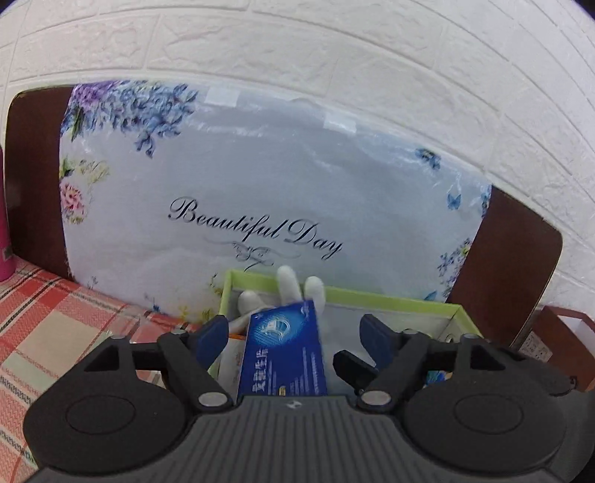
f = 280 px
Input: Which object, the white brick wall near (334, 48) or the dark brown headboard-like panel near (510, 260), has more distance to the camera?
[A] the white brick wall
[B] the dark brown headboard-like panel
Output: B
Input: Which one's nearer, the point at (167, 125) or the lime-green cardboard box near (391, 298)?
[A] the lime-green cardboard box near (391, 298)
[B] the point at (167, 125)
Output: B
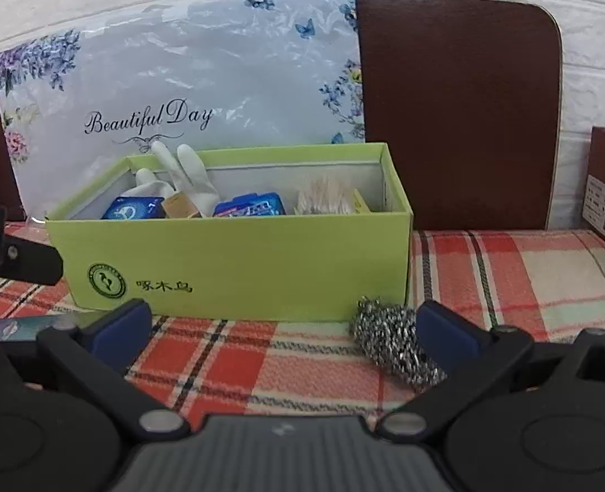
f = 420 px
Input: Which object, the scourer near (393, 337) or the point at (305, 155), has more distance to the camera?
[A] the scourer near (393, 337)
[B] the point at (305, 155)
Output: B
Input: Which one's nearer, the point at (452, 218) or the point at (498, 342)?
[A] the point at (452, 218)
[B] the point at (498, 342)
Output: B
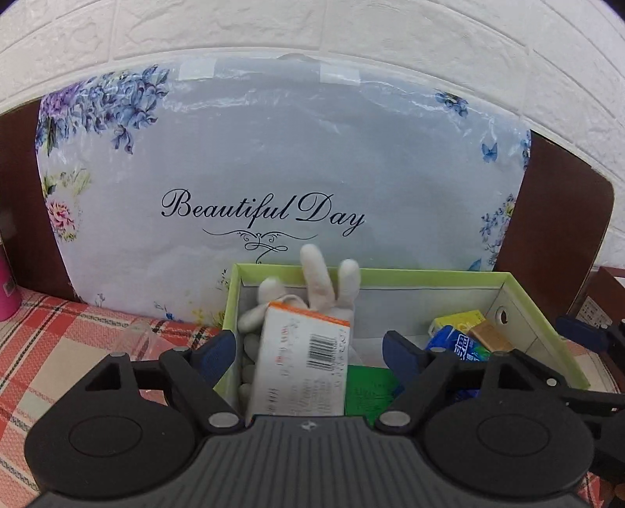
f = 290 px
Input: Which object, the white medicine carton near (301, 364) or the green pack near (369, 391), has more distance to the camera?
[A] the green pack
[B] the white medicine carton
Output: A
